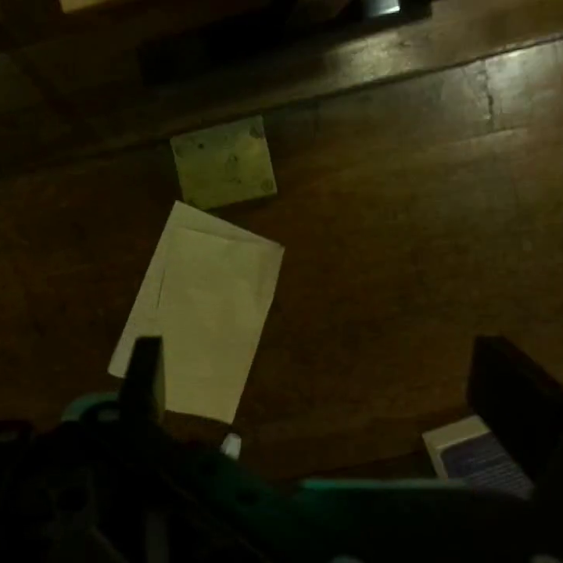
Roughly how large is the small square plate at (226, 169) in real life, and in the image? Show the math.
True span ~ 7.6 cm
Edge pixels: (177, 174), (270, 154)
Span in the image = sqrt((270 - 177)**2 + (174 - 154)**2) = 95 px
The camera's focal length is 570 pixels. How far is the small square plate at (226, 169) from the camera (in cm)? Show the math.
Distance = focal length * true span / span in the image = 570 * 7.6 / 95 = 45.6 cm
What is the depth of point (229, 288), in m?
0.49
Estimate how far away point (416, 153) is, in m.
0.46
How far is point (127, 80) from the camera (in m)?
1.13
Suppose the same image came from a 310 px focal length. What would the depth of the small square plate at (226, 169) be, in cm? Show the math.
Distance = focal length * true span / span in the image = 310 * 7.6 / 95 = 24.8 cm
